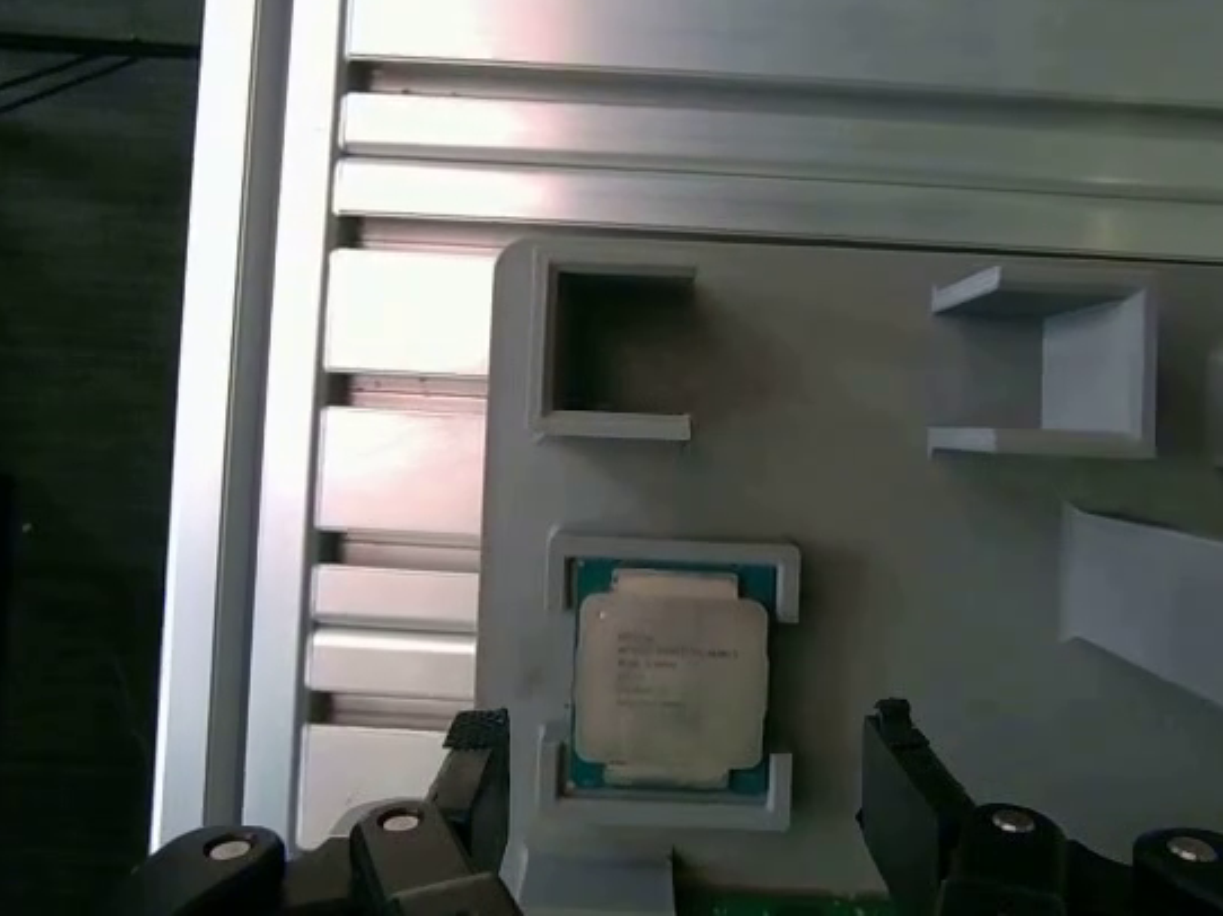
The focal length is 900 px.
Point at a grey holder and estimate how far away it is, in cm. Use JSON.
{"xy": [1059, 375], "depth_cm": 21.0}
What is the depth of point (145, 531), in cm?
107.1
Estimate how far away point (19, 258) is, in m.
1.090
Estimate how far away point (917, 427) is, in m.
0.217
